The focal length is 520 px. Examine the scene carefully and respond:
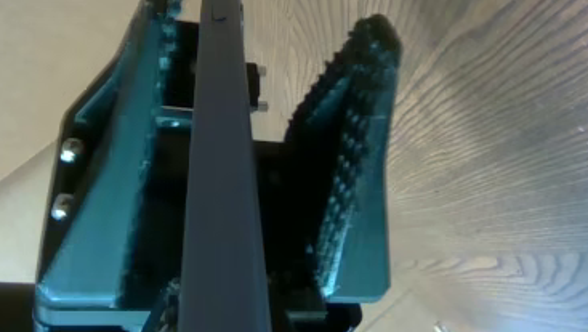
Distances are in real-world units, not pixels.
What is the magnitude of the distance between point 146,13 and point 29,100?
733 mm

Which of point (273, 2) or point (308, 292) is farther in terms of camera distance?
point (273, 2)

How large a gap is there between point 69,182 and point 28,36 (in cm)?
57.1

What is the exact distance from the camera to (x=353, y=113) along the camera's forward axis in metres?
0.14

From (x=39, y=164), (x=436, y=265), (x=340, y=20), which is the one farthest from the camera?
(x=39, y=164)

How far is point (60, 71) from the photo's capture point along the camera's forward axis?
73.6cm

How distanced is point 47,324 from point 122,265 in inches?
1.24

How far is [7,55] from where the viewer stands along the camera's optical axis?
618 millimetres

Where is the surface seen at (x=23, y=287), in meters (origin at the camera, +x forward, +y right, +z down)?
(0.213, -0.115, 0.052)

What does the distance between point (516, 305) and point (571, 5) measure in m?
0.40

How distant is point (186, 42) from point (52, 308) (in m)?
0.11

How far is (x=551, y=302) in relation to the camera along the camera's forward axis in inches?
19.17

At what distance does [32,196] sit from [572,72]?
36.30 inches

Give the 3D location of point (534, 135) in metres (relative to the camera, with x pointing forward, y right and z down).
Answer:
(0.321, 0.140, -0.019)

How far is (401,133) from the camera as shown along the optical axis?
47.6 cm

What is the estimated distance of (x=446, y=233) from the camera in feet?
1.89

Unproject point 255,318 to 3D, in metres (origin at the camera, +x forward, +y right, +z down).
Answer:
(0.062, -0.005, 0.018)

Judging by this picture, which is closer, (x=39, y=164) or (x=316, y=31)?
(x=316, y=31)

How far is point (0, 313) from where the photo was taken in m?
0.20

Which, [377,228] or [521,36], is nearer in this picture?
[377,228]

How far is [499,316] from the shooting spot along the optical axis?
2.098ft

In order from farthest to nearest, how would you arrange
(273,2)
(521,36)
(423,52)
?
1. (273,2)
2. (423,52)
3. (521,36)

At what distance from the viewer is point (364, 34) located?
12.9cm
